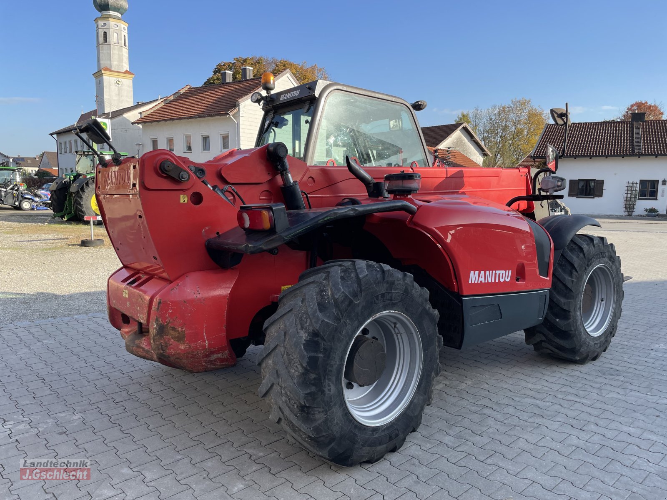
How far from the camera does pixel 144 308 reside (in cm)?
289

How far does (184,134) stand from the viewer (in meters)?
34.6

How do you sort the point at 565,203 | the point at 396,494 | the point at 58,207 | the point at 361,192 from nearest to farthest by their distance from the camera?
the point at 396,494 → the point at 361,192 → the point at 58,207 → the point at 565,203

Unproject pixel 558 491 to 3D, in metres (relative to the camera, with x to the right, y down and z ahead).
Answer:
(1.15, 1.24, 2.57)

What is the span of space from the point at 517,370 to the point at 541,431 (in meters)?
1.19

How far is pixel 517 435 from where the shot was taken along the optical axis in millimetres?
3164

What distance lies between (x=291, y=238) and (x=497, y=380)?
248 centimetres

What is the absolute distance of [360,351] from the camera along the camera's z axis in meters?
2.79

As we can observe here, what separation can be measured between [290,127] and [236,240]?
161 centimetres

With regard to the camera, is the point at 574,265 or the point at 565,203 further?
the point at 565,203

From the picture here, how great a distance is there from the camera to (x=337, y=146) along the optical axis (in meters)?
3.74

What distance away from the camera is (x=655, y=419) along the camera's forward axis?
3379 mm

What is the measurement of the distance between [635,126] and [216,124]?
2997 cm

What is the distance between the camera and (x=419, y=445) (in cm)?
304

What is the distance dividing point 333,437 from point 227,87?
34592 mm

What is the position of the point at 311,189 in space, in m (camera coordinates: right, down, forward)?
(-0.15, -0.41, 3.36)

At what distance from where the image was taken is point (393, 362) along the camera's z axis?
3057 millimetres

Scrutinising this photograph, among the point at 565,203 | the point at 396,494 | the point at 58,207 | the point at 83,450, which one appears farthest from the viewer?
the point at 565,203

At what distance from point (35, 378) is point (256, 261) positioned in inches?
98.6

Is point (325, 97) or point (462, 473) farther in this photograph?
point (325, 97)

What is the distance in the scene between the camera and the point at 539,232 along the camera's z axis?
12.5ft

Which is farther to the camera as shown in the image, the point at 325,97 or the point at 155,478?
the point at 325,97

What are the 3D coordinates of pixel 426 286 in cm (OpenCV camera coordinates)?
(66, 26, 357)
